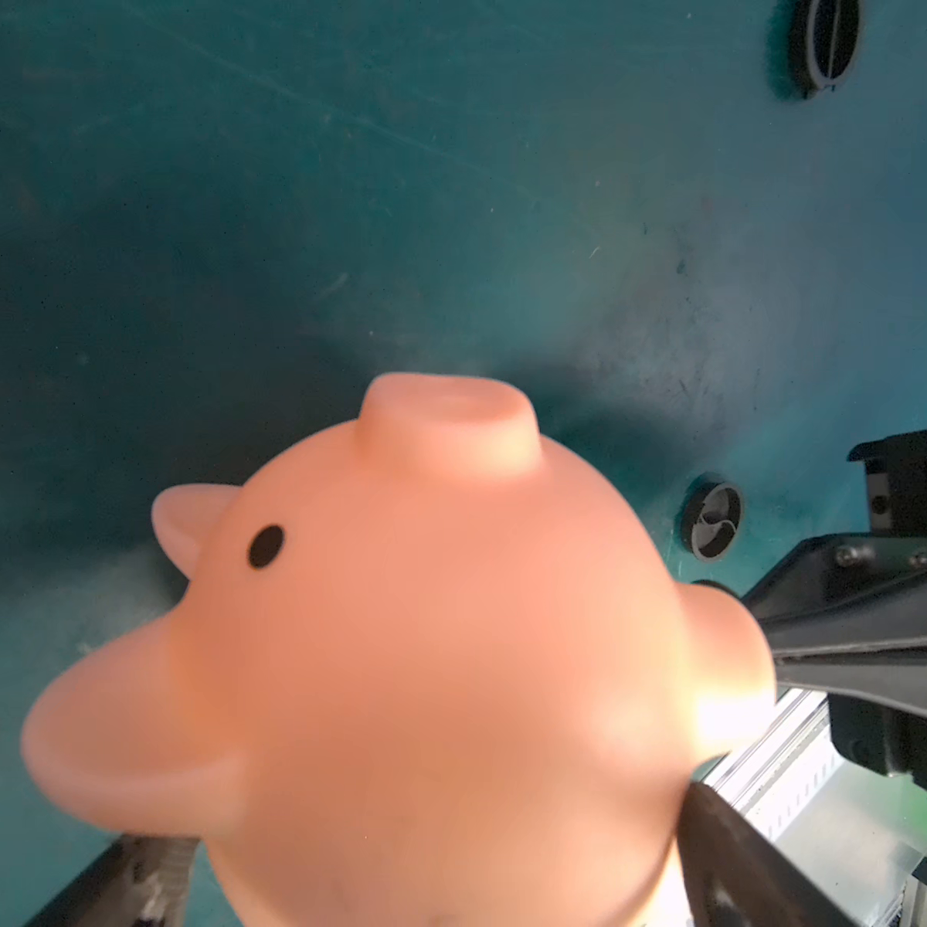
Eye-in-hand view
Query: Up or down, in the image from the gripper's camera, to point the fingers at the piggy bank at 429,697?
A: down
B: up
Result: B
